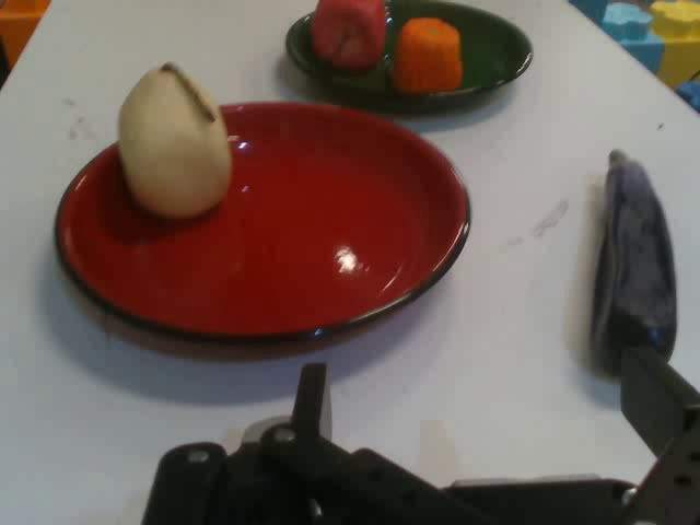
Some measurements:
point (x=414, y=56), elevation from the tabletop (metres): 0.037
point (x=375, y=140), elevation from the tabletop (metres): 0.025
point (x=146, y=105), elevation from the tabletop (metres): 0.077
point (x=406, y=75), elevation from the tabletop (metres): 0.019
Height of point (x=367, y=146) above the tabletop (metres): 0.020
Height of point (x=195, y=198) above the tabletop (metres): 0.024
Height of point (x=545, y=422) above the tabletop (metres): 0.000
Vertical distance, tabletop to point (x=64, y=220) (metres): 0.040
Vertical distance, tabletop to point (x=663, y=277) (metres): 0.033
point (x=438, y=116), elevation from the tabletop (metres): 0.000
